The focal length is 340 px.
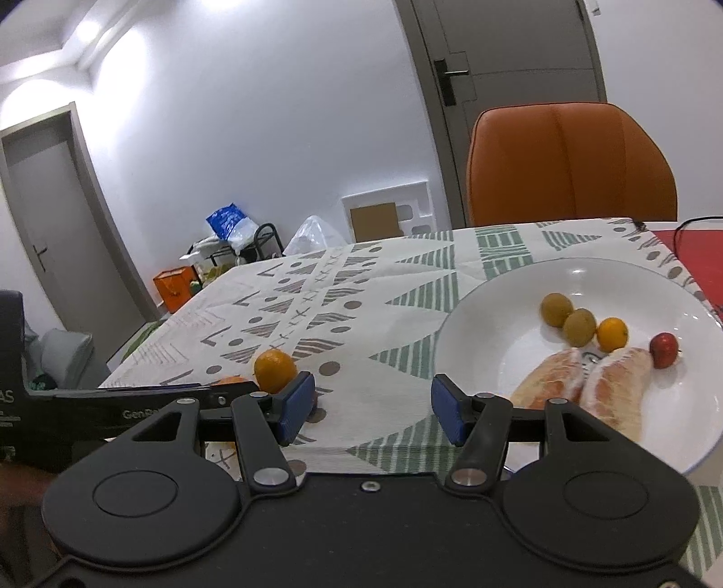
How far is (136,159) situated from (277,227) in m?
1.326

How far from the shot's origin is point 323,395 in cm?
25.2

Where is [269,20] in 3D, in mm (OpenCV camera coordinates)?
(-530, -1454, 1250)

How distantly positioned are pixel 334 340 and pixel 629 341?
24.5 cm

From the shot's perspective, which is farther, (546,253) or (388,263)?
(388,263)

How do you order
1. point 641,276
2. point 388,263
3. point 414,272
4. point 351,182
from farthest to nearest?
point 351,182 > point 388,263 > point 414,272 > point 641,276

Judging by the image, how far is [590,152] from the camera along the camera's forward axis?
1.792ft

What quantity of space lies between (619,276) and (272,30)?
6.166ft

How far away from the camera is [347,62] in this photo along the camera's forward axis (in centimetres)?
133.2

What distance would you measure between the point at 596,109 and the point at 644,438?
2.326ft

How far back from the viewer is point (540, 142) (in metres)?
0.569

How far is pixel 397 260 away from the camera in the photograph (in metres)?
0.416

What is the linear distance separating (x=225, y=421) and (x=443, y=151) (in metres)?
1.612

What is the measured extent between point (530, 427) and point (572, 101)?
65.75 inches

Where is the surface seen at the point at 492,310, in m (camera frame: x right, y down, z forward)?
(0.092, 0.009, 0.244)

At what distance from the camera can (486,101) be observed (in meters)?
1.280

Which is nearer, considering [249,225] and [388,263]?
[388,263]

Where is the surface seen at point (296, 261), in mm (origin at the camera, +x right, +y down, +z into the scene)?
(-117, -59, 516)

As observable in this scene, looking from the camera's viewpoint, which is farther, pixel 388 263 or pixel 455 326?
pixel 388 263

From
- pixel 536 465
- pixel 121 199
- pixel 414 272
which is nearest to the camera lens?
pixel 536 465

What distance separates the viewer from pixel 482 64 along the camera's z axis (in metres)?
1.187

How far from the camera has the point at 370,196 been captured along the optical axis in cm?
165.2

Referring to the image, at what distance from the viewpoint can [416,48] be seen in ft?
4.008
